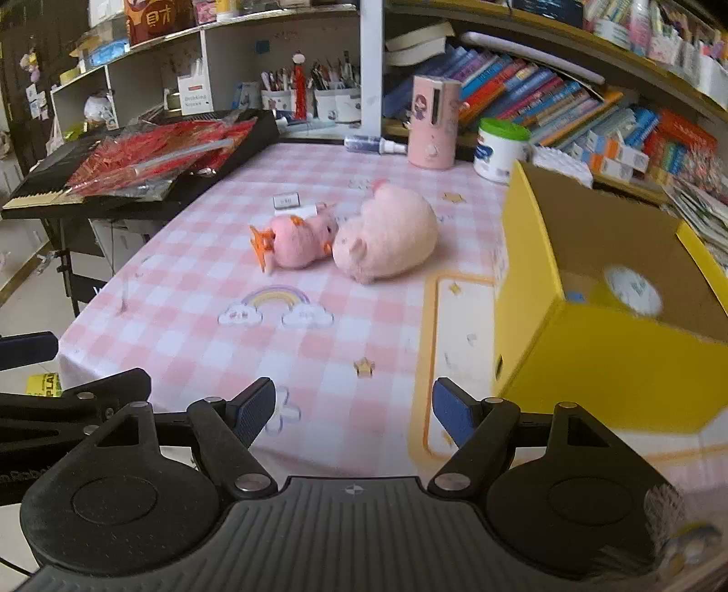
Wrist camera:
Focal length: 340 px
Would tapping the yellow box at (595, 344) from the left move it closer to the middle of the image?
[A] no
[B] yes

A

If the yellow box at (595, 344) were pushed a little toward the right edge of the frame, would it get farther from the centre?
[A] yes
[B] no

A

